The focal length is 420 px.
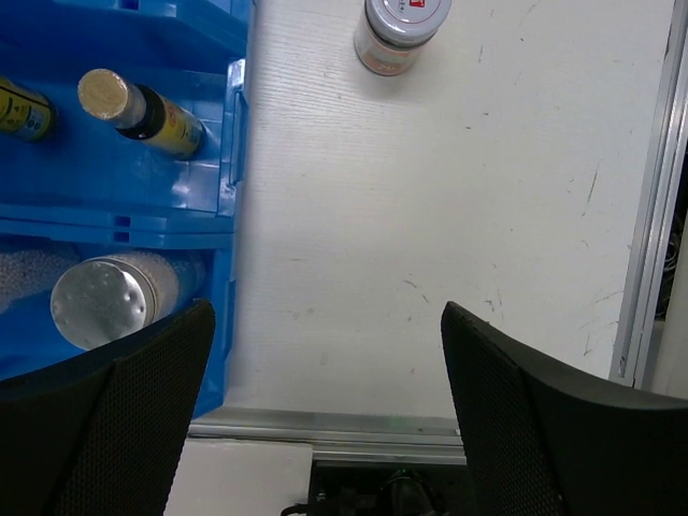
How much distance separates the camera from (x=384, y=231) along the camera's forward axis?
0.415 m

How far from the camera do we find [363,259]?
417 millimetres

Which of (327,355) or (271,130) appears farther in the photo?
(327,355)

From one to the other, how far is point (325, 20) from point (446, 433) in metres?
0.432

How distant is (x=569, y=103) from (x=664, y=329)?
270 millimetres

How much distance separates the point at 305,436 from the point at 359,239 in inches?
8.45

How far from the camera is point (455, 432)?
1.486ft

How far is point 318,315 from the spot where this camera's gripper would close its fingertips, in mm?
274

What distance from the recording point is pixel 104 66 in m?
0.370

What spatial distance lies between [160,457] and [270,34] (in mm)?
378

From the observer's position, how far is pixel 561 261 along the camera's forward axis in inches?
17.08

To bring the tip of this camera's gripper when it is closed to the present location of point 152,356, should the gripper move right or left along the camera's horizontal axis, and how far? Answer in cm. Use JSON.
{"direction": "left", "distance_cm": 4.1}

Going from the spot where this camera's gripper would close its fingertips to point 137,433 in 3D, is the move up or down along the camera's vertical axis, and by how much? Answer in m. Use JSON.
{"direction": "down", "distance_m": 0.022}

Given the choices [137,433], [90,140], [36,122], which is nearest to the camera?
[137,433]

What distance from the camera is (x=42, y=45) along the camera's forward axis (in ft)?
1.147

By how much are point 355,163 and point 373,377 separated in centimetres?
21.7

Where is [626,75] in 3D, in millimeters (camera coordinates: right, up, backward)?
(280, 187, -413)

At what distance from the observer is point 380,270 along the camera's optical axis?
0.420 metres

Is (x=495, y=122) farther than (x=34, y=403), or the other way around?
(x=495, y=122)

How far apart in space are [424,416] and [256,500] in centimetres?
19.6

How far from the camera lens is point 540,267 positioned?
43.3cm

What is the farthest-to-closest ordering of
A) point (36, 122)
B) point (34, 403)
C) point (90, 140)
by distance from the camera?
point (90, 140) > point (36, 122) > point (34, 403)

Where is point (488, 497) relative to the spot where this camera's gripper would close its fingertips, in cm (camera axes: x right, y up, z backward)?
(4.1, -4.0, 4.8)

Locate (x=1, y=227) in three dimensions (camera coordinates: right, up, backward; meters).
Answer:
(-0.231, 0.025, -0.280)

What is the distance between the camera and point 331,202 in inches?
16.02

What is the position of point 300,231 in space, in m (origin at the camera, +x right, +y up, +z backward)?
(-0.042, 0.032, -0.408)

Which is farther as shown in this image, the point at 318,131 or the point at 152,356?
the point at 318,131
